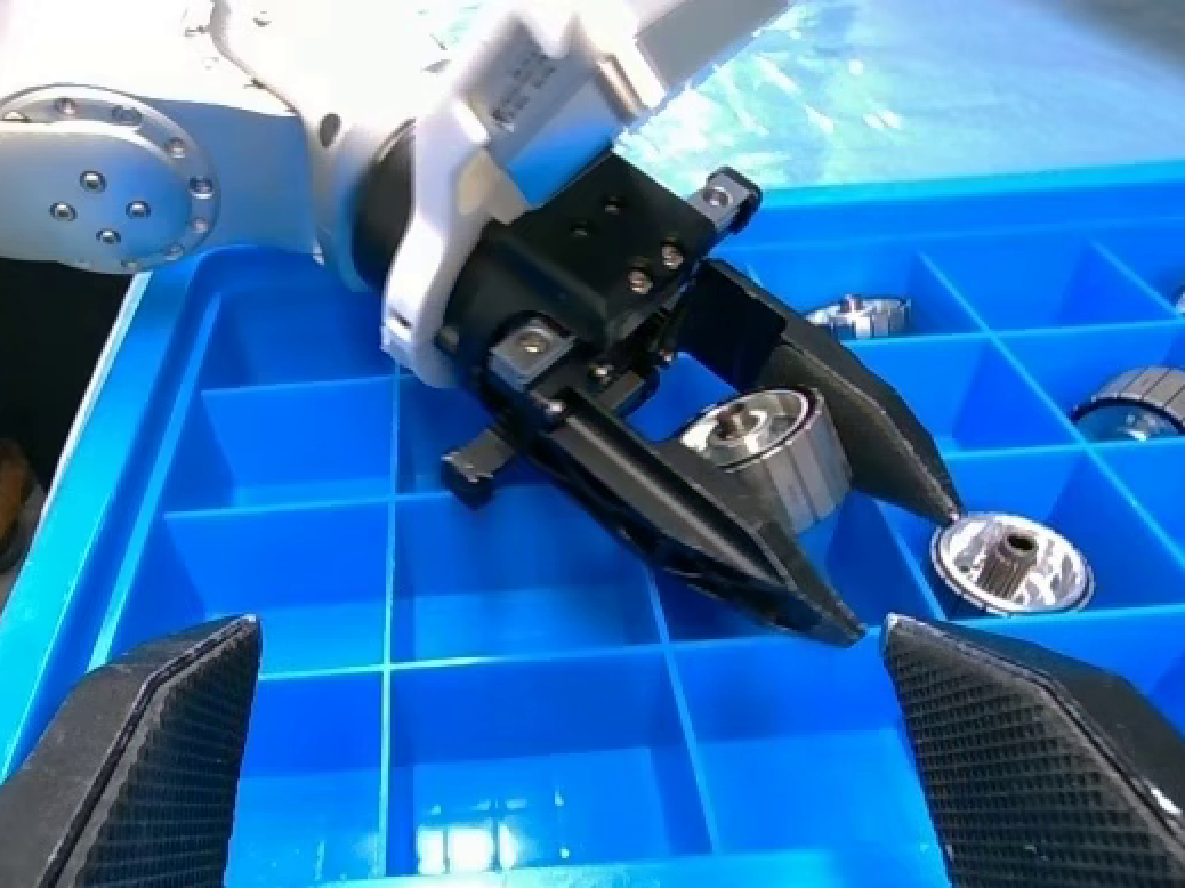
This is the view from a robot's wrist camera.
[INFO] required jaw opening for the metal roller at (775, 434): 3 centimetres
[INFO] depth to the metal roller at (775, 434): 17 centimetres
